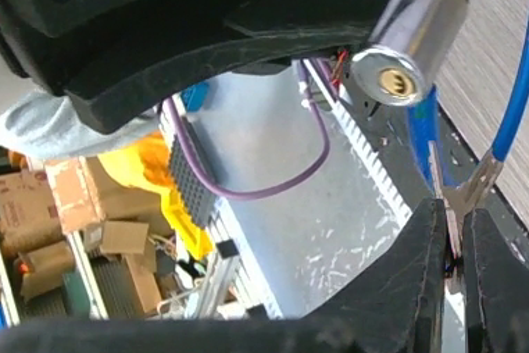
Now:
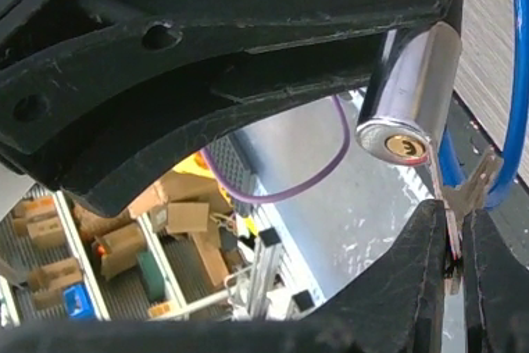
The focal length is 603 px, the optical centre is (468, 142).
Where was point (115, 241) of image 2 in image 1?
[41, 259]
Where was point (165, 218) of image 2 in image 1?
[100, 237]
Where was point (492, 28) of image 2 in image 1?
[481, 45]
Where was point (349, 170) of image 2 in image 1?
[321, 181]
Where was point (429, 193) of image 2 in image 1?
[404, 203]
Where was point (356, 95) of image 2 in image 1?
[336, 105]
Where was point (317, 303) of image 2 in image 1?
[271, 318]
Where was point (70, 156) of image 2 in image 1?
moved
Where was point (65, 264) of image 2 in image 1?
out of view
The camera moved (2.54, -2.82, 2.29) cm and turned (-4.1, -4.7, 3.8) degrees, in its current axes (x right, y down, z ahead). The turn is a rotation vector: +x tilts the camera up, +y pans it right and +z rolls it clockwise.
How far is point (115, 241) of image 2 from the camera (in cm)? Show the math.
Same point in image 1: (41, 259)
Lens distortion: too large to triangulate
Depth ≈ 374.0 cm
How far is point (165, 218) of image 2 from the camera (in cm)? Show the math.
Same point in image 1: (100, 237)
Lens distortion: small
Corrected for the turn = (100, 237) rotated by (4.1, 4.7, -3.8) degrees = (173, 211)
Disparity in x = 173 − 165 = 8 px, too small to triangulate
Depth ≈ 321.6 cm
